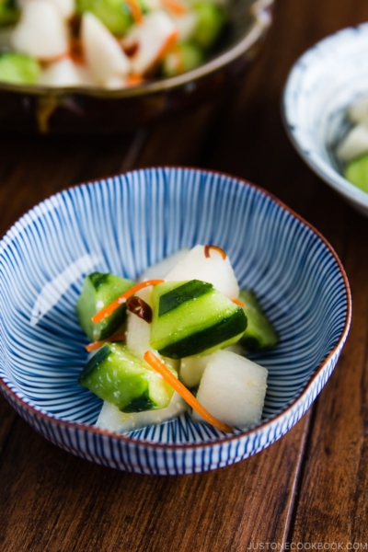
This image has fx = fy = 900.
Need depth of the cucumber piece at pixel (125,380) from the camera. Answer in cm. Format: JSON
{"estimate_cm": 27.9}
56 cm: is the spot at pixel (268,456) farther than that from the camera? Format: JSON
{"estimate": false}
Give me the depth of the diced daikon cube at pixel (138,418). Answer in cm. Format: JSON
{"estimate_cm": 28.8}
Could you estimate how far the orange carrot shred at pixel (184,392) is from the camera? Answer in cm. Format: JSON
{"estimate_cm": 28.7}
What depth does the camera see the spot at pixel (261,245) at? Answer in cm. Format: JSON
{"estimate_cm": 34.5}
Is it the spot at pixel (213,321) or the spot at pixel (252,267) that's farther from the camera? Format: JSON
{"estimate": "spot at pixel (252,267)"}
